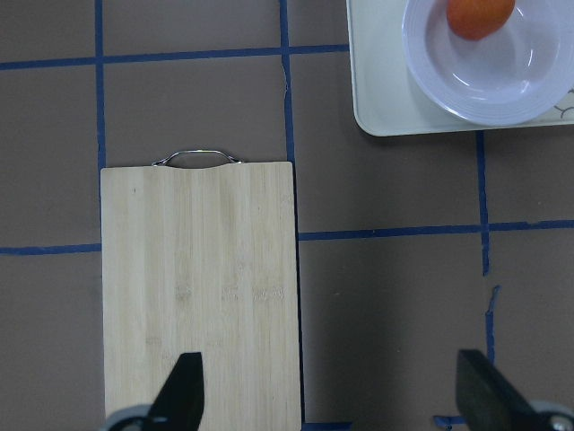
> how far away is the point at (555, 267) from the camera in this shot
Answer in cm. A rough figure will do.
52 centimeters.
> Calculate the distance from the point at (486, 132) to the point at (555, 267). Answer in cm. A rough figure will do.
19 centimeters.
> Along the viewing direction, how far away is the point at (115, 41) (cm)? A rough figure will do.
55 centimeters.
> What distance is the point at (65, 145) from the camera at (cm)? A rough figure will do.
55 centimeters.
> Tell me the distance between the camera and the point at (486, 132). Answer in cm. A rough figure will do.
53 centimeters.
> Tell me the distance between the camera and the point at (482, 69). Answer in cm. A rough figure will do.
54 centimeters.
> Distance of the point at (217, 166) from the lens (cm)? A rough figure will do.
54 centimeters.
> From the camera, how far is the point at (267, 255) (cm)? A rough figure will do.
53 centimeters.
